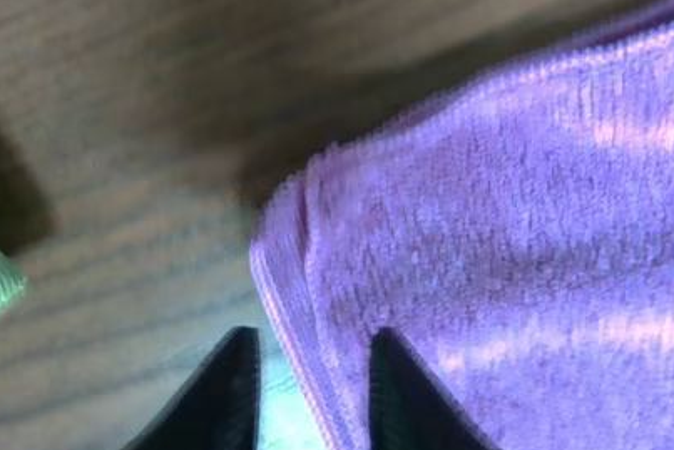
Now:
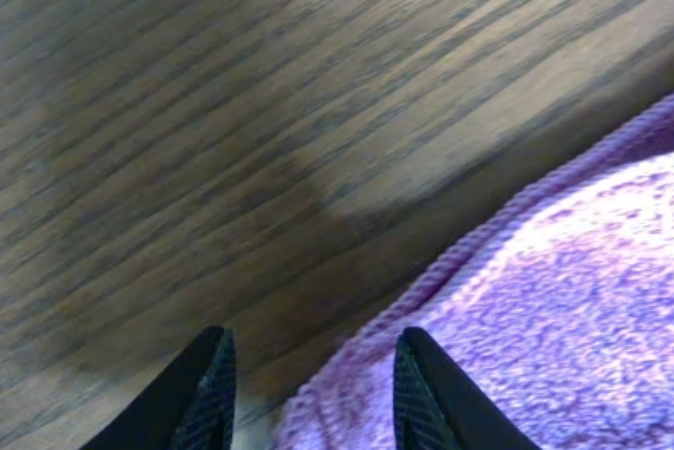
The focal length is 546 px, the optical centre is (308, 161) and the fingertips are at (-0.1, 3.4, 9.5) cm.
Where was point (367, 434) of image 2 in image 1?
[333, 225]
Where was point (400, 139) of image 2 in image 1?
[397, 24]
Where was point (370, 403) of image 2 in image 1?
[339, 205]
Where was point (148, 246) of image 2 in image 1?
[193, 70]
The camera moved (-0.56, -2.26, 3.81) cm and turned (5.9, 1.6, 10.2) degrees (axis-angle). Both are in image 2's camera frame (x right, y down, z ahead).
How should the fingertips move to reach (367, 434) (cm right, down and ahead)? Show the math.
Same point in image 1: (333, 225)
Lens distortion: small
Without the rotation = (333, 225) rotated by (-5.9, -1.6, -10.2) degrees = (334, 278)
Parallax in y = 278 - 434 = -156 px
Pixels from centre = 278 - 161 = 117 px
Depth = (focal length * move down - pixels from centre * move ahead) / parallax = (546 * (-2.26) - 117 * 3.81) / (-156) = (-1233.96 - 445.77) / (-156) = -1679.73 / (-156) = 10.8 cm
Right of the camera = (x - centre x) * depth / focal length = (367 - 308) * 10.8 / 546 = 1.2 cm
Down from the camera = (y - centre y) * depth / focal length = (434 - 161) * 10.8 / 546 = 5.4 cm
From the fingertips = (right, down, depth) - fingertips = (1.2, 5.4, 10.8) - (-0.1, 3.4, 9.5) = (1.3, 2.0, 1.3) cm
Between the fingers? no
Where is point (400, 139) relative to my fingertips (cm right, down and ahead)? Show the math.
Same point in image 1: (397, 24)
Lens distortion: small
Without the rotation = (397, 24) rotated by (-5.9, -1.6, -10.2) degrees = (360, 71)
Parallax in y = 71 - 139 = -68 px
Pixels from centre = 71 - 161 = -90 px
Depth = (focal length * move down - pixels from centre * move ahead) / parallax = (546 * (-2.26) - (-90) * 3.81) / (-68) = (-1233.96 - (-342.9)) / (-68) = -891.06 / (-68) = 13.1 cm
Right of the camera = (x - centre x) * depth / focal length = (400 - 308) * 13.1 / 546 = 2.2 cm
Down from the camera = (y - centre y) * depth / focal length = (139 - 161) * 13.1 / 546 = -0.5 cm
From the fingertips = (right, down, depth) - fingertips = (2.2, -0.5, 13.1) - (-0.1, 3.4, 9.5) = (2.3, -3.9, 3.6) cm
Between the fingers? no
